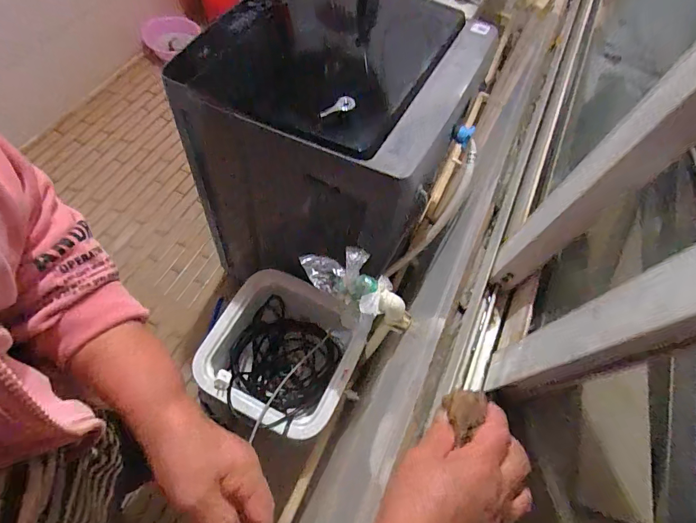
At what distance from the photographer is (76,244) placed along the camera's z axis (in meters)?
0.33

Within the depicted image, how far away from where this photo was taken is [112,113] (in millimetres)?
1590

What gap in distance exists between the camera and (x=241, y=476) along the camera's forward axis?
32.4cm

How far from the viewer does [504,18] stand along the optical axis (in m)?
2.02

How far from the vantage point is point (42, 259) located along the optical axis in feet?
1.01

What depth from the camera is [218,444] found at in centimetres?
33.0

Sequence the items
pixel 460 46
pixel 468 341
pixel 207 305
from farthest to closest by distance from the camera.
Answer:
pixel 207 305 > pixel 460 46 > pixel 468 341

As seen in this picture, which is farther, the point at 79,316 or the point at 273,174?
the point at 273,174

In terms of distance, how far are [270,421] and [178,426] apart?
567 mm

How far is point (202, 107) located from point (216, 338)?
1.674 ft

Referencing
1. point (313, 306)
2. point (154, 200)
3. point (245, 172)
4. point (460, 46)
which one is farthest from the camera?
point (154, 200)

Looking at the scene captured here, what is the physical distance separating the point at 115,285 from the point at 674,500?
59.3cm

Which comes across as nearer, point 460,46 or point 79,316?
point 79,316

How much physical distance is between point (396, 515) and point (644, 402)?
0.33m

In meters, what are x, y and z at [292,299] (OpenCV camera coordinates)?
(-0.153, 0.104, 1.073)

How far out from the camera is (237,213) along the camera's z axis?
1.09 metres

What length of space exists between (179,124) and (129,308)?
57.0 cm

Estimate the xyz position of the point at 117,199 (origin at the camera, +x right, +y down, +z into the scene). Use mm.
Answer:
(-894, -241, 1517)

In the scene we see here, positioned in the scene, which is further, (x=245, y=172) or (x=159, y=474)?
(x=245, y=172)

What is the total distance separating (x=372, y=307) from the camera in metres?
0.67

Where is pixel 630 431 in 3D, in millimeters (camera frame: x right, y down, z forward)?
(309, 186, 429)

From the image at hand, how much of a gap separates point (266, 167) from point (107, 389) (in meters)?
0.70

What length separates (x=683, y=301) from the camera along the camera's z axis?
202mm
